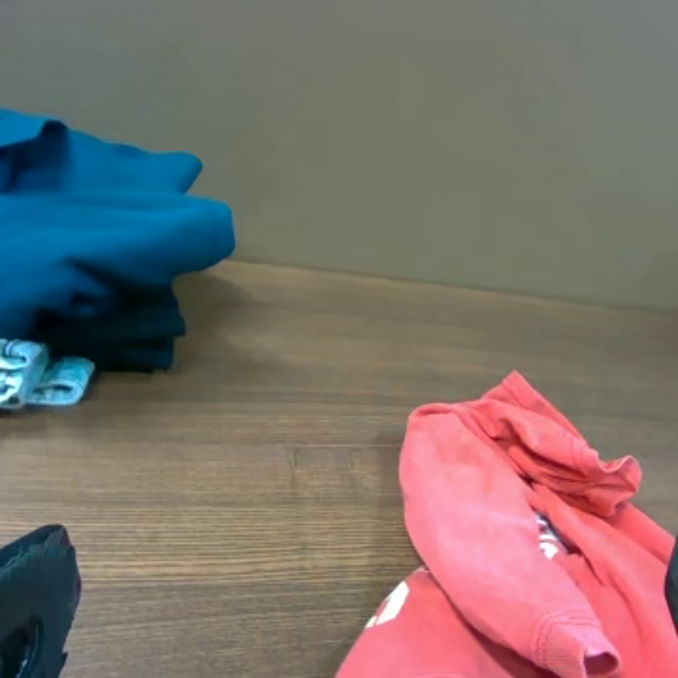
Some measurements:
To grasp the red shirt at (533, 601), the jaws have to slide right.
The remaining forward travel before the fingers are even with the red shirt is 11 cm.
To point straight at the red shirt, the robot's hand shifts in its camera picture down.
